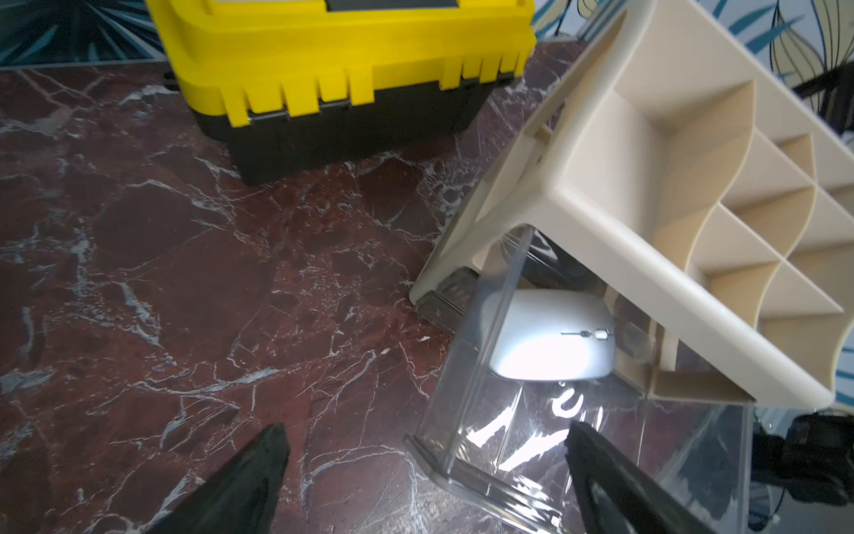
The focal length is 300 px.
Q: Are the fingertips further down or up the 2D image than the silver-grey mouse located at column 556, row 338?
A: down
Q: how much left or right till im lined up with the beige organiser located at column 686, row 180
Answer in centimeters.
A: 17.3 cm right
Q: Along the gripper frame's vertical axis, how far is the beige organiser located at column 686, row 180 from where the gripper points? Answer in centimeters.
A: 4.6 cm up
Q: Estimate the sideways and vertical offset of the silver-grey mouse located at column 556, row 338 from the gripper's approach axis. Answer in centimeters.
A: 8.4 cm right, 3.9 cm down
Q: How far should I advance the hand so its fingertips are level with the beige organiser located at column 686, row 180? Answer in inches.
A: ~5.4 in
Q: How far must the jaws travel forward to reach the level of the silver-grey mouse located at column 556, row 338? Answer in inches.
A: ~3.6 in
